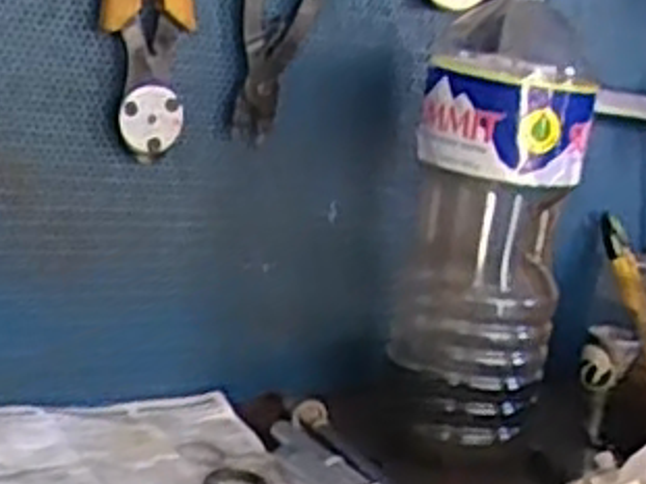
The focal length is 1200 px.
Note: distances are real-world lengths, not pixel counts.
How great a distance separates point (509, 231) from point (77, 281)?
0.836ft

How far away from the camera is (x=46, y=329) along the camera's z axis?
2.338 ft

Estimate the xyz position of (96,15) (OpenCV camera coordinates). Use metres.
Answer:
(-0.123, -0.123, 0.676)

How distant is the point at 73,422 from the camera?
2.316 ft

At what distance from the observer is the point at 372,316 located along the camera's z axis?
2.699 ft

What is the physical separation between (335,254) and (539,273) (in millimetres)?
145

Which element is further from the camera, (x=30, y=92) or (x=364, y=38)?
(x=364, y=38)

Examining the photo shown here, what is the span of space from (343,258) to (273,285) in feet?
0.186

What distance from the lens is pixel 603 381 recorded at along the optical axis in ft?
2.636

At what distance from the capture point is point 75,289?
716mm

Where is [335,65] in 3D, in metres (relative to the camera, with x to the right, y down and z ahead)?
(0.008, -0.111, 0.763)

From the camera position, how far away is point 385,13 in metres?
0.782

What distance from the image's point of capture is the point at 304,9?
73.7 cm

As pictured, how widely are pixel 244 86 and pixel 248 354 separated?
174mm

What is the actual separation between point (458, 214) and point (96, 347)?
23.0cm

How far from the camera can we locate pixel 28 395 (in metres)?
0.714

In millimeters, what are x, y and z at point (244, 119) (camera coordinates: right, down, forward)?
(-47, -74, 737)

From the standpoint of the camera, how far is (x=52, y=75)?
2.228ft

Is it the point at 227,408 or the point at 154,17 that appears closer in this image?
the point at 154,17

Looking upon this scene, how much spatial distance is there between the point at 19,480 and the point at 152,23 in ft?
0.854
